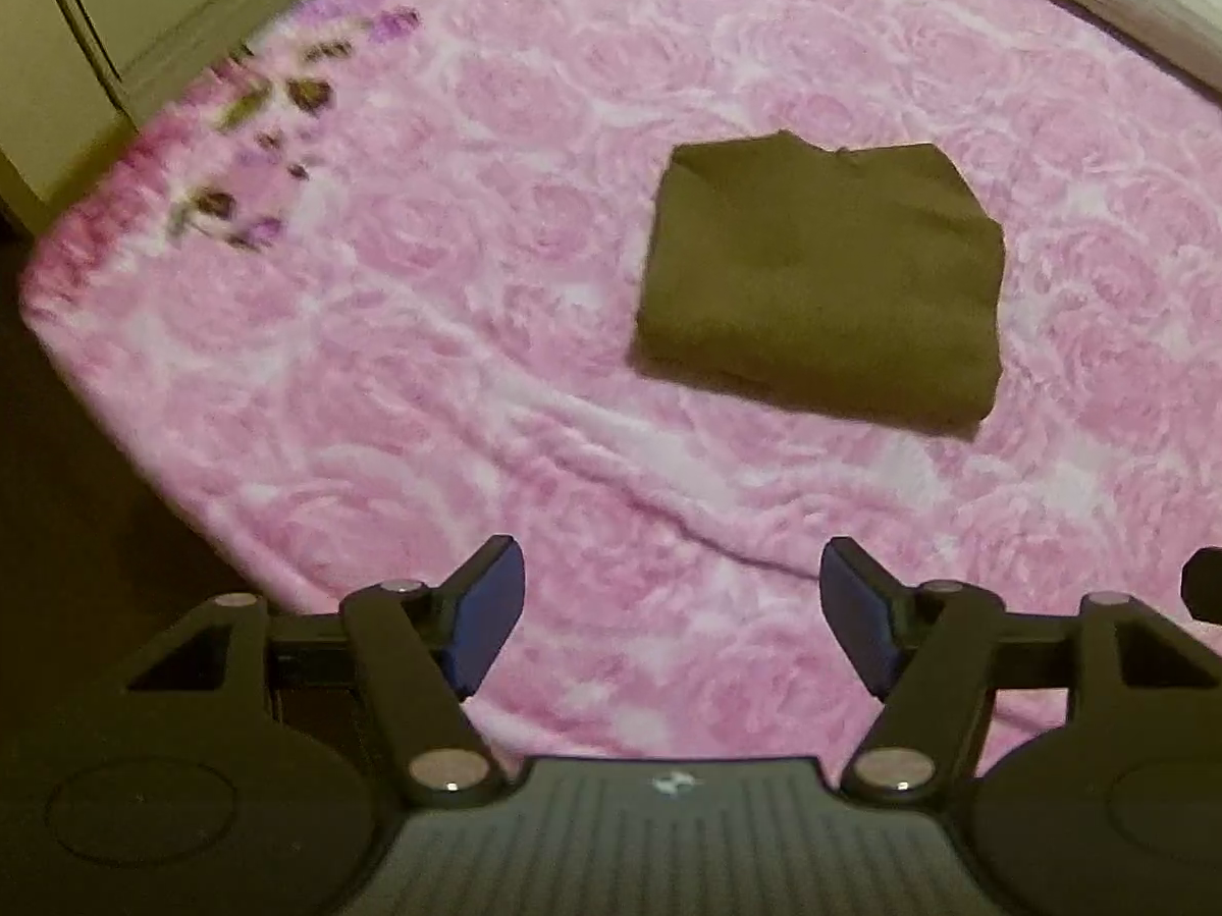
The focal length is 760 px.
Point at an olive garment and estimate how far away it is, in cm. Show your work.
Position in the image: (826, 280)
Edge pixels: (651, 241), (998, 298)
Size in pixels = √((998 − 651)² + (298 − 241)²) = 352 px
Real size ≈ 24.0 cm
Depth = focal length × real size ÷ size in pixels = 760 × 24.0 ÷ 352 = 51.8 cm
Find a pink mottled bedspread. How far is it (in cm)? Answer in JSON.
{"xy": [343, 300], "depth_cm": 48.7}
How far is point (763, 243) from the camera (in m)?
0.49
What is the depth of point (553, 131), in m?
0.58
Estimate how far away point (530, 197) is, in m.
0.55
